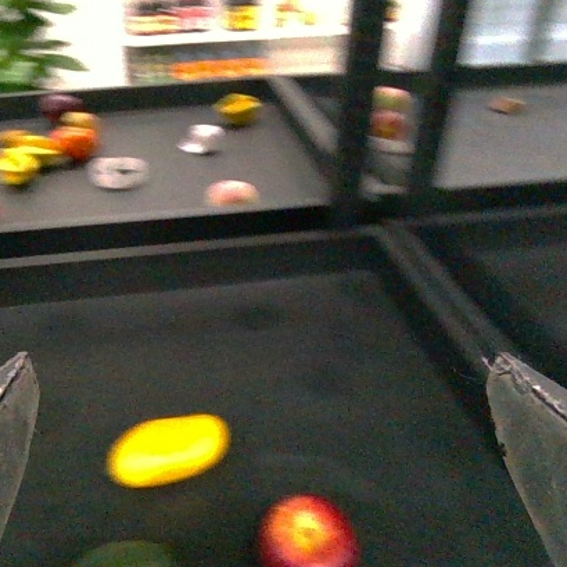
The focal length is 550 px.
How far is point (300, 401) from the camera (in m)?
0.648
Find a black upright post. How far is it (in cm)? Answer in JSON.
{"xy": [372, 70], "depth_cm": 73.0}
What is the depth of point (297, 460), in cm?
58.0
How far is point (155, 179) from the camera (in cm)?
115.1
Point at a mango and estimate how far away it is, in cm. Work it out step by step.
Pixel: (168, 448)
Edge pixels: (163, 418), (173, 481)
Apparent size = √((173 − 163)² + (481 − 418)²) = 64 px
Actual size ≈ 6.4 cm
Distance = focal length × actual size ÷ apparent size = 550 × 6.4 ÷ 64 = 55.0 cm
